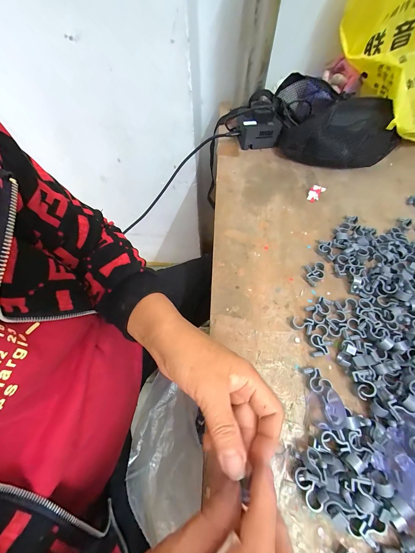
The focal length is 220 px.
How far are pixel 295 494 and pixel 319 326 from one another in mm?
164

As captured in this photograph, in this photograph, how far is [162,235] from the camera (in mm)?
820

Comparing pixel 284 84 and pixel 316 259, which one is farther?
pixel 284 84

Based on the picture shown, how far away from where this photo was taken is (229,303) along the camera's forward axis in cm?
28.8

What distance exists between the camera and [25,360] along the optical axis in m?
0.169

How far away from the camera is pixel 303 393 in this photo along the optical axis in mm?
240

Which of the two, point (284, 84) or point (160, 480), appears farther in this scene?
point (284, 84)

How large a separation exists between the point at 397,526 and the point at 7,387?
0.330m

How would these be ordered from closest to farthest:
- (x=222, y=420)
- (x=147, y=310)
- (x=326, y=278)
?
(x=222, y=420) → (x=147, y=310) → (x=326, y=278)

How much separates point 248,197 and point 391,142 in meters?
0.310

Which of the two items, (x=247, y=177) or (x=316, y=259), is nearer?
(x=316, y=259)

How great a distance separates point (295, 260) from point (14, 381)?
1.108ft

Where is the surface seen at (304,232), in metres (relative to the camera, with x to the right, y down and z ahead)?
(0.156, -0.071, 0.349)

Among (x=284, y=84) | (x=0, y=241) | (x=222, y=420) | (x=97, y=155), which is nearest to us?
(x=0, y=241)

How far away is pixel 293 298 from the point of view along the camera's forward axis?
29.5 centimetres

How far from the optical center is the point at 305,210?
371mm

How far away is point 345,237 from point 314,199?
0.310ft

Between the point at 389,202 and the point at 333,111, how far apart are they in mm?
212

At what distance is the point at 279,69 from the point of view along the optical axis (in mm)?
620

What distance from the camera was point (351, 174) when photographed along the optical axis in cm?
42.0

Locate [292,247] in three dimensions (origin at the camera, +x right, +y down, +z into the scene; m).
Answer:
(0.133, -0.045, 0.337)

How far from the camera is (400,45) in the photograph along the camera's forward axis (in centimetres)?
43.7

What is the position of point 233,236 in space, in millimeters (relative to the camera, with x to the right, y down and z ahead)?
(41, -64, 345)
